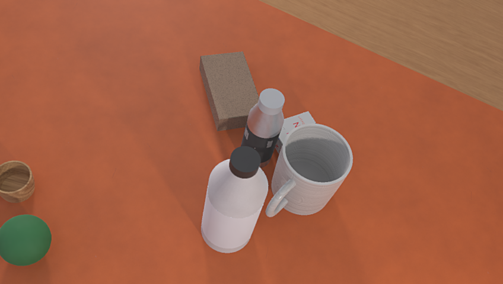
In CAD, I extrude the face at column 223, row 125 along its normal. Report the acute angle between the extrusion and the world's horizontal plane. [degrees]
0 degrees.
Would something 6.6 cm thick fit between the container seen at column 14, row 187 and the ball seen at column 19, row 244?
No.
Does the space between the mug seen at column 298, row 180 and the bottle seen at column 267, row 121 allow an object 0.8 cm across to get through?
Yes.
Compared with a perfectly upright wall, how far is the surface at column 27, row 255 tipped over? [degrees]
27 degrees.
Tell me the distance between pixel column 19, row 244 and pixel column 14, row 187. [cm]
10.9 cm.
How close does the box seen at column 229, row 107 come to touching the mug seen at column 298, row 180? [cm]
7.0 cm.
